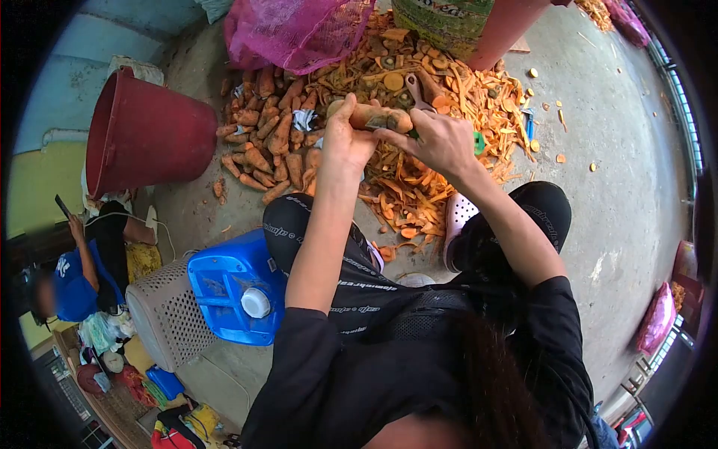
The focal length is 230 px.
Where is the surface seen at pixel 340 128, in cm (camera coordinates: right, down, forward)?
(-2.5, -11.7, 26.2)

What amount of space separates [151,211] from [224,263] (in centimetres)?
96.5

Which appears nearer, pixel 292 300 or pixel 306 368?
pixel 306 368

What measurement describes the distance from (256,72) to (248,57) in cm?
6.9

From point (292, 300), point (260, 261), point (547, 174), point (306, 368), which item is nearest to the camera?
point (306, 368)

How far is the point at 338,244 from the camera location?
0.30 m

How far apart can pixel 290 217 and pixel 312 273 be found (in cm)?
9.1

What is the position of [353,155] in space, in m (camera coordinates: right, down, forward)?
(-0.008, -0.083, 0.264)

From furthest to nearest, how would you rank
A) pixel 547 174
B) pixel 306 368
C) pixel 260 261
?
pixel 547 174 > pixel 260 261 > pixel 306 368

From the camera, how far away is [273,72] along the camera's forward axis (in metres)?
0.60

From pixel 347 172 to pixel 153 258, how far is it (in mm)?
1351

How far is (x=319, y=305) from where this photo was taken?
0.30 m

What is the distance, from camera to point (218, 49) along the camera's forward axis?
2.379 feet

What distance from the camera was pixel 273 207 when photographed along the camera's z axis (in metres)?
0.35

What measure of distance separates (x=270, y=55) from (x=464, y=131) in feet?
1.93

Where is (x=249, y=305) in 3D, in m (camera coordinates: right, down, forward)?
(-0.250, 0.181, 0.453)

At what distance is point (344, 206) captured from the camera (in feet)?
0.92

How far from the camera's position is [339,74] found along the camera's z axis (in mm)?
576

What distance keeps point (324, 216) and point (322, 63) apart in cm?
50.4

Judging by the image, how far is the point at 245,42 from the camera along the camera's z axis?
48.0cm

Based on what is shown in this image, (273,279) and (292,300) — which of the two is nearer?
(292,300)

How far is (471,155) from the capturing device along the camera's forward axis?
0.27 metres

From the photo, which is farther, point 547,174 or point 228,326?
point 547,174
